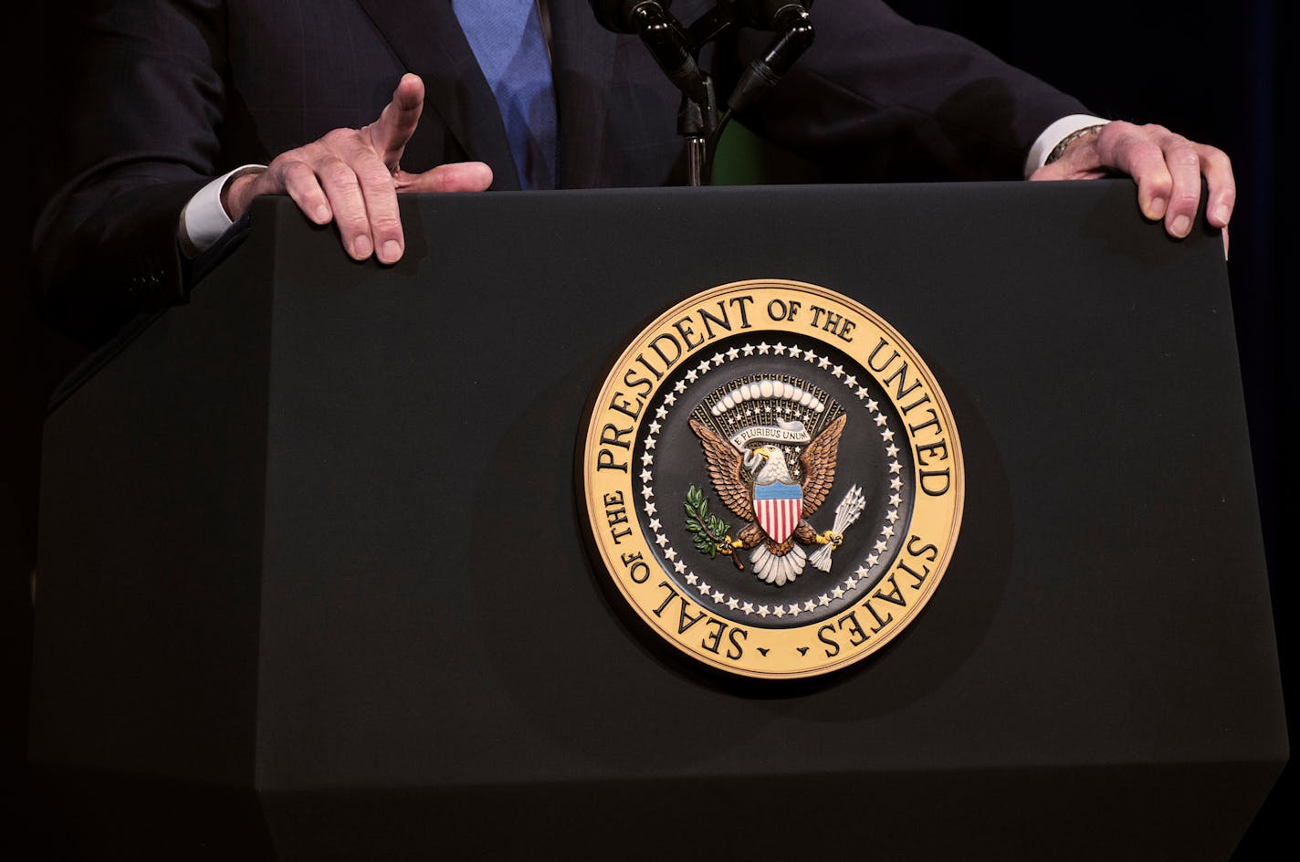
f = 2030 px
Taking the presidential seal near [771, 480] as the reference, the white shirt cuff near [207, 214] is farther away by 0.27 metres.
distance from the white shirt cuff near [207, 214] to the presidential seal near [771, 480] is roughly 0.67 metres
Judging by eye, the point at [951, 531] is 1.78 metres from the camera.
The depth of the point at [497, 634] is 1.77 metres.
Measured in 3D, the distance from the point at [497, 634] to the point at [951, 531] is 0.41 metres.
The distance between the lens and the point at [920, 358] is 1.80 metres.
The depth at the point at [889, 261] is 1.84 metres.
